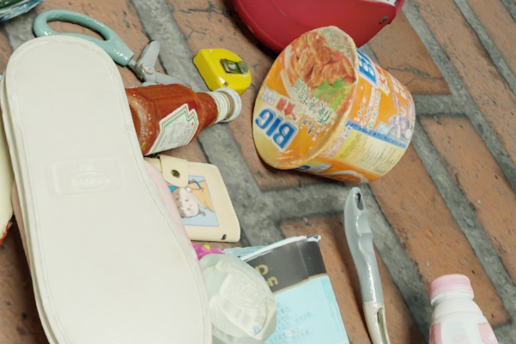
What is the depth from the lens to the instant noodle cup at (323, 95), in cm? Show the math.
Opposite edges: (253, 108), (415, 108)
Actual size parallel to the image plane ≈ 17.0 cm
Size in pixels = 415 − 253 = 162 px
Focal length ≈ 790 px
Depth = focal length × actual size / size in pixels = 790 × 17.0 / 162 = 82.9 cm
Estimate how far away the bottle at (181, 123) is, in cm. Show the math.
Opposite edges: (133, 124), (240, 98)
Actual size parallel to the image plane ≈ 10.1 cm
Size in pixels = √((240 − 133)² + (124 − 98)²) = 110 px
Depth = focal length × actual size / size in pixels = 790 × 10.1 / 110 = 72.5 cm
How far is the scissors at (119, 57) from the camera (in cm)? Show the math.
Opposite edges: (55, 9), (185, 145)
Actual size parallel to the image plane ≈ 18.1 cm
Size in pixels = √((185 − 55)² + (145 − 9)²) = 188 px
Depth = focal length × actual size / size in pixels = 790 × 18.1 / 188 = 76.1 cm
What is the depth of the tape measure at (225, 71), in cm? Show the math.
Opposite edges: (195, 67), (248, 67)
Actual size parallel to the image plane ≈ 5.8 cm
Size in pixels = 248 − 195 = 53 px
Depth = focal length × actual size / size in pixels = 790 × 5.8 / 53 = 86.5 cm
